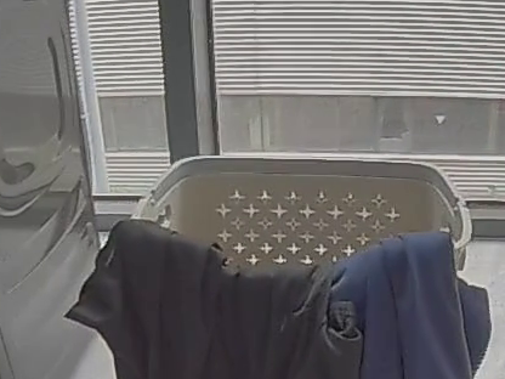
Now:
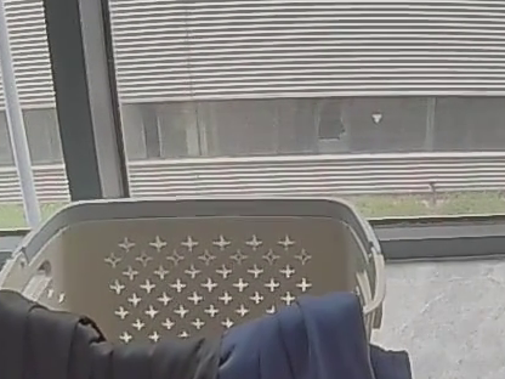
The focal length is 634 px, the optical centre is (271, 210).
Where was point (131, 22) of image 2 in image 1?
[230, 7]
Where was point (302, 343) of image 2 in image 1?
[403, 269]
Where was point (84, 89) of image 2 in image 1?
[189, 69]
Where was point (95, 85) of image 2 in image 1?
[199, 67]
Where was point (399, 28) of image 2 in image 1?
[476, 22]
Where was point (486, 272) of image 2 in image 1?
out of view
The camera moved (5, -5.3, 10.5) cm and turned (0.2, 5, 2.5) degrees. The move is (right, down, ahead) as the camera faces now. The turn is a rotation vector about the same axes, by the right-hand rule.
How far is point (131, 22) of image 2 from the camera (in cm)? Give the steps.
Same point in image 1: (230, 7)
Lens distortion: too large to triangulate
Depth ≈ 117.2 cm
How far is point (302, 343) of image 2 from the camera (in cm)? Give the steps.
Same point in image 1: (403, 269)
Lens distortion: small
With the camera's turn undone = (403, 269) rotated by (-0.2, -5, -2.5) degrees = (349, 266)
Parallax in y = 266 − 343 = -77 px
Pixels from centre = 266 − 210 = 56 px
Depth = (focal length × move down − pixels from centre × move ahead) ÷ parallax = (634 × (-5.3) − 56 × 10.5) ÷ (-77) = (-3360.2 − 588) ÷ (-77) = -3948.2 ÷ (-77) = 51.3 cm
